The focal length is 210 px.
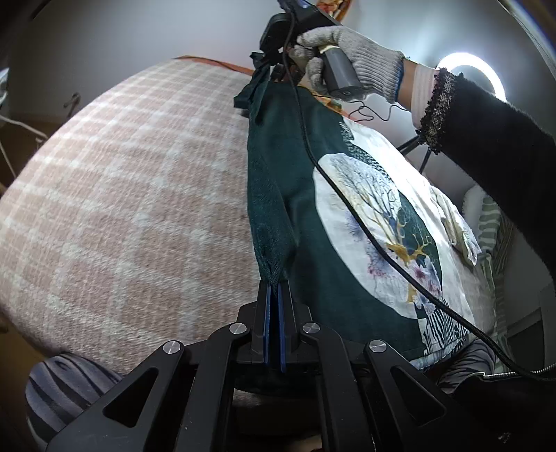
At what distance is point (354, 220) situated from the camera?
22.9 cm

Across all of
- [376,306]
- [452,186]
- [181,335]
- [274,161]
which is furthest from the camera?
[452,186]

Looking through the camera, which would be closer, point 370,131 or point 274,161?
point 274,161

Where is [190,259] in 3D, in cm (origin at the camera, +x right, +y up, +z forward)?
(-5.6, -1.8, 13.5)

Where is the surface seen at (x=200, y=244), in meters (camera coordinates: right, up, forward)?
(-0.052, -0.008, 0.144)

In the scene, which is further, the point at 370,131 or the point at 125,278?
the point at 370,131

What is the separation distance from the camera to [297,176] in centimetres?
22.8

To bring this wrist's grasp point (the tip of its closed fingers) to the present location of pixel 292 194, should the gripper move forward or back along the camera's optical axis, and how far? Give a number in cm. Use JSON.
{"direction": "forward", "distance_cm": 7.8}

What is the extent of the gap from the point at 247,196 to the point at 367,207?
16.2 cm

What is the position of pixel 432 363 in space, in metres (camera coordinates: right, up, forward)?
(0.189, -0.158, 0.170)

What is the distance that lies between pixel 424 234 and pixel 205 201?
13.77 inches

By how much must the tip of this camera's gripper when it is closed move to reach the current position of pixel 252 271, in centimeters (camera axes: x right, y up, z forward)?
(-1.6, 0.8, 1.6)

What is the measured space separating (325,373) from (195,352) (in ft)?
0.154

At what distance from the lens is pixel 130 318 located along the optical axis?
0.323 ft

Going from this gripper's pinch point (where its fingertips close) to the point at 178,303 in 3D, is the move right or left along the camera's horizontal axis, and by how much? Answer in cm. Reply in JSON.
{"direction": "left", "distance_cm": 5.8}

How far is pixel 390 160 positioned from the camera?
0.452 metres

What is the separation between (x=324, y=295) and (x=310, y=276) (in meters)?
0.019

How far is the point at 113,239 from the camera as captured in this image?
11.7 centimetres

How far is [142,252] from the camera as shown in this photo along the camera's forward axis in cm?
12.3

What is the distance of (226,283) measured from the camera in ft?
0.446

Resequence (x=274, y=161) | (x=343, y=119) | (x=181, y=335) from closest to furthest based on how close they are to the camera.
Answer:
1. (x=181, y=335)
2. (x=274, y=161)
3. (x=343, y=119)

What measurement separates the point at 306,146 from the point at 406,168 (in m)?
0.381

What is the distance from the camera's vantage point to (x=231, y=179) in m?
0.188

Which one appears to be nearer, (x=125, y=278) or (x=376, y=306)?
(x=125, y=278)

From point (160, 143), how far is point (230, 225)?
118mm

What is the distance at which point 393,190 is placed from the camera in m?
0.338

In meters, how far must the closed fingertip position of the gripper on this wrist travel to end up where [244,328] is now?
0.054
